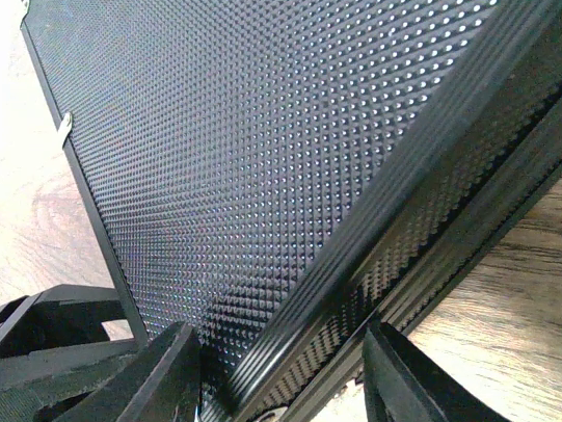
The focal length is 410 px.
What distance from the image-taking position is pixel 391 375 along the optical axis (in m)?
0.073

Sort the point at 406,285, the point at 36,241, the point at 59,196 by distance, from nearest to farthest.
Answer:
the point at 406,285
the point at 59,196
the point at 36,241

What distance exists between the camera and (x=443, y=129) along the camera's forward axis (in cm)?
6.1

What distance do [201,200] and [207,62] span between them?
3.7 cm

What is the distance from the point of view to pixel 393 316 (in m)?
0.096

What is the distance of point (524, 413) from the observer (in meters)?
0.104

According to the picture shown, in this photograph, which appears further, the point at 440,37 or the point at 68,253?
the point at 68,253

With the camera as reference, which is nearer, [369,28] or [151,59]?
[369,28]

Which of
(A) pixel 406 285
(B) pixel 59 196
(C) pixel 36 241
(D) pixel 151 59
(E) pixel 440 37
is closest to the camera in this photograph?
(E) pixel 440 37

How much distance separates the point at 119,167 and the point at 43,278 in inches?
12.50

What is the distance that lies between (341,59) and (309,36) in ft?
0.037

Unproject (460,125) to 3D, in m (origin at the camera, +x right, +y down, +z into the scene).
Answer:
(0.027, -0.013, 0.060)

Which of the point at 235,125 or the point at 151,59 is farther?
the point at 151,59

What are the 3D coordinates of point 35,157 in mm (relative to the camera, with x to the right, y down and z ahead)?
(-266, -58, 429)

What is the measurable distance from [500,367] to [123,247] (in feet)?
0.373

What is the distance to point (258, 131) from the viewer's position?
0.092m

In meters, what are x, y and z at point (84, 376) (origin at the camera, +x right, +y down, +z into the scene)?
(-0.065, 0.055, 0.133)

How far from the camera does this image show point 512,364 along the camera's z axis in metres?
0.106

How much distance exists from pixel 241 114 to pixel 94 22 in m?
0.108

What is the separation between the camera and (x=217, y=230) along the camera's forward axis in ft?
0.318

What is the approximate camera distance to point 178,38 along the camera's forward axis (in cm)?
11.8

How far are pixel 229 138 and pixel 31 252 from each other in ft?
1.341

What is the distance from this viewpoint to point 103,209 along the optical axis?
0.463ft
